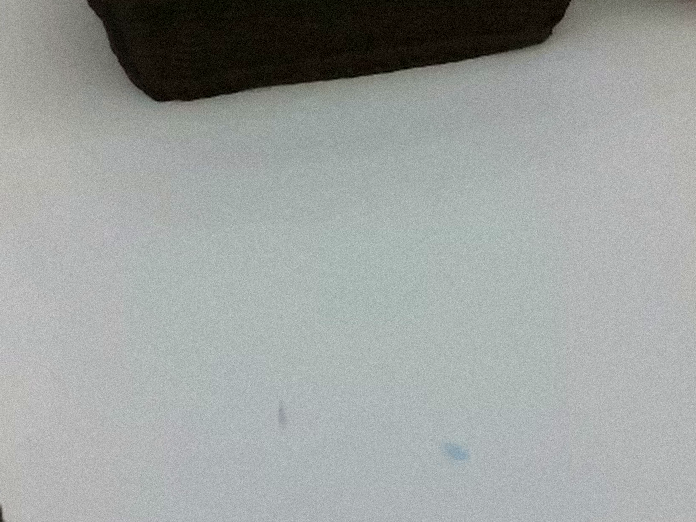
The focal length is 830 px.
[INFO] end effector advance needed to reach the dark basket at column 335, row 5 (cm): 38.6
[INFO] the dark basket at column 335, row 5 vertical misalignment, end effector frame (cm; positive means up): 3.3
